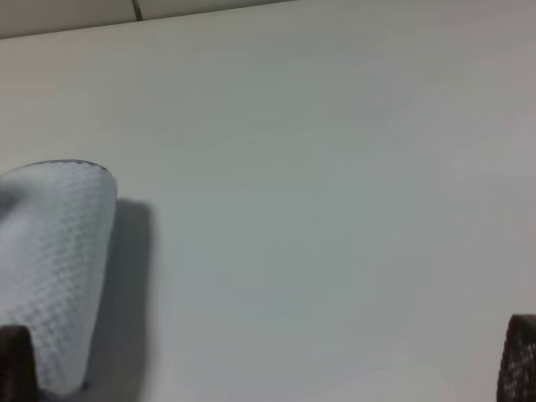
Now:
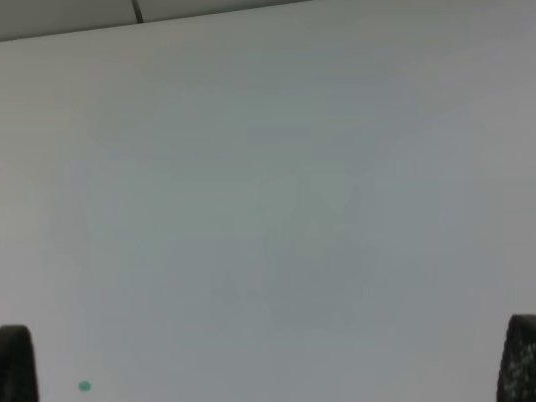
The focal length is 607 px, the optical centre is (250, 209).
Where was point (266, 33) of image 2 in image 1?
[265, 31]
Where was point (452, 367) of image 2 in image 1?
[451, 366]
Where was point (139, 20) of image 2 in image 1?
[138, 18]
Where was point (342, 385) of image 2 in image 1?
[341, 384]
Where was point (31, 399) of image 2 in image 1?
on the gripper
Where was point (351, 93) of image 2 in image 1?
[350, 91]
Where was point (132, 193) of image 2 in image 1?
[131, 192]
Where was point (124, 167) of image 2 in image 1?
[123, 166]
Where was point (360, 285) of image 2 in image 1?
[359, 284]
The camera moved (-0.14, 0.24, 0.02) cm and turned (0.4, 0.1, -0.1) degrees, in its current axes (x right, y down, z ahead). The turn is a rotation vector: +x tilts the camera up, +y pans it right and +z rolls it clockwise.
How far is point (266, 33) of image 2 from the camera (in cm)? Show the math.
In image 1: (265, 31)
Lens distortion: small
Corrected for the turn = (265, 31) rotated by (-0.4, -0.1, 0.1) degrees = (264, 36)
Shift in y = 36 - 33 = 3 px, too small to triangulate
Depth by eye ≈ 63.4 cm
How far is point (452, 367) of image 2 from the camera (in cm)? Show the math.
In image 1: (451, 366)
Lens distortion: small
Corrected for the turn = (451, 366) rotated by (-0.4, -0.1, 0.1) degrees = (450, 371)
Shift in y = 371 - 367 = 4 px, too small to triangulate
Depth by eye ≈ 38.6 cm
